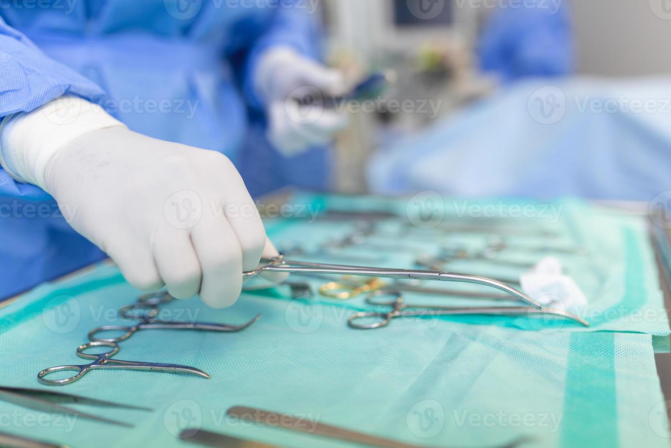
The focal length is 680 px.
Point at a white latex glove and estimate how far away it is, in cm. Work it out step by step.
Position in the image: (287, 97)
Edge pixels: (279, 46), (314, 144)
Size in the image = √((314 - 279)² + (144 - 46)²) = 104 px
True size ≈ 11.0 cm
Distance = focal length · true size / size in the image = 680 · 11.0 / 104 = 71.9 cm
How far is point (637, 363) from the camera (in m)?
0.390
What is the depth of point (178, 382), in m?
0.384
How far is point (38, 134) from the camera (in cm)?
41.2
